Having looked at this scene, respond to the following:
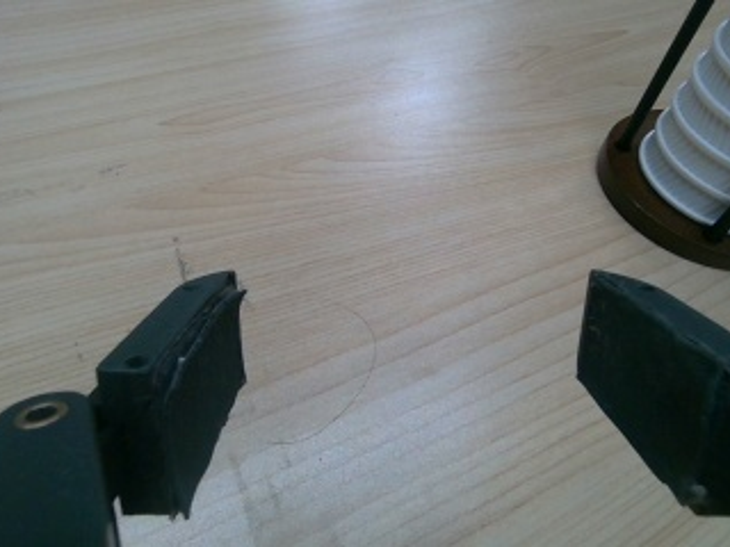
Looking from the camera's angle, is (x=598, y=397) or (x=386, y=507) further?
(x=386, y=507)

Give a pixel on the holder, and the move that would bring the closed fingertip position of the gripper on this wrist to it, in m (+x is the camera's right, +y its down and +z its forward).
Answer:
[717, 229], offset (0.147, -0.027, 0.104)

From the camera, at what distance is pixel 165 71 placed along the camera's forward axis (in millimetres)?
286

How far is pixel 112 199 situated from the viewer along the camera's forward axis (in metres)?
0.225

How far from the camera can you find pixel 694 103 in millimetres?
213

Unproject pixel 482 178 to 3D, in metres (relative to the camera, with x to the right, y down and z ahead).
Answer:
(0.059, -0.048, 0.251)

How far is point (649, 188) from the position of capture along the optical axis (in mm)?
240

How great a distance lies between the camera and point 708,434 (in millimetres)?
68

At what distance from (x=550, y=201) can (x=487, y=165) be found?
0.037 m

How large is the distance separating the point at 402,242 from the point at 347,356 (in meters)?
0.062

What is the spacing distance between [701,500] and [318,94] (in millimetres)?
262

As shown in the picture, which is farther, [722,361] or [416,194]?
[416,194]

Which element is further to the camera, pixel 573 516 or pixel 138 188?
pixel 138 188

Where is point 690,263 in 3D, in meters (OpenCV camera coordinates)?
(0.150, -0.005, 0.229)

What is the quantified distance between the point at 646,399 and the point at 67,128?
0.278 metres

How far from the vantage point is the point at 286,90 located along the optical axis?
28.3 centimetres

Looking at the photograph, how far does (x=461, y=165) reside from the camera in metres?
0.256

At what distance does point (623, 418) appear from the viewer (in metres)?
0.087
